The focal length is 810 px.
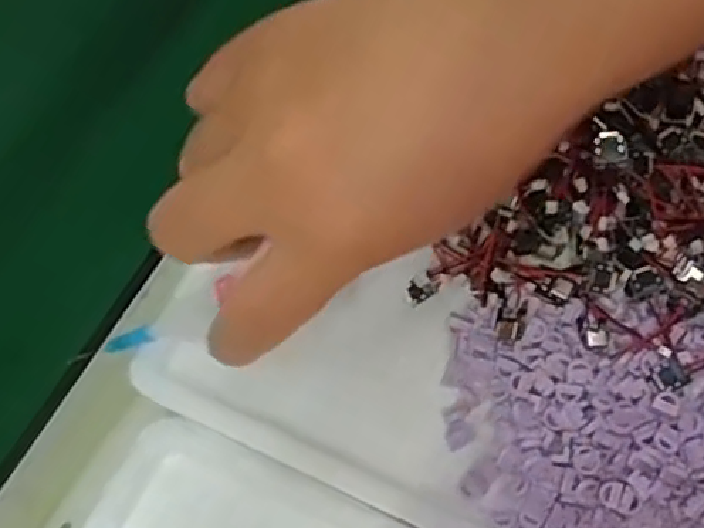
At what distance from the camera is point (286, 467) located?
1.035 ft

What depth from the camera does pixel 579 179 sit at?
0.299 metres

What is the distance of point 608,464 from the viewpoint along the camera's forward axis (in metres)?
0.287

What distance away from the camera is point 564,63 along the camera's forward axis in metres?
0.214

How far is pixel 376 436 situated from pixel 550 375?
2.79 inches

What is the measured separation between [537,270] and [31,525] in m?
0.222

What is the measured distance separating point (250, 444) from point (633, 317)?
0.501ft

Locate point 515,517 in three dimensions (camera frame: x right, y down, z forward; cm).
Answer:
(6.2, 9.4, 29.4)

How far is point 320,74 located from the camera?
0.711ft

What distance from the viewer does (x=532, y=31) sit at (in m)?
0.213

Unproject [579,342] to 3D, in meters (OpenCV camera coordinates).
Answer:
(0.088, 0.030, 0.299)

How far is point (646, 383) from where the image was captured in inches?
11.48

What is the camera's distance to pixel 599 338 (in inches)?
11.53

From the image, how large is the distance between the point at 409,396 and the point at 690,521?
117 millimetres

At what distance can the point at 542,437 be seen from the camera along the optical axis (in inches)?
11.62

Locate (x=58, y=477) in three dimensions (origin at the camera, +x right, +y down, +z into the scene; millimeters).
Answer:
(-110, 85, 359)

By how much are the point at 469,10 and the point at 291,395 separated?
0.566ft

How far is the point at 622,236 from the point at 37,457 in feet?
0.814
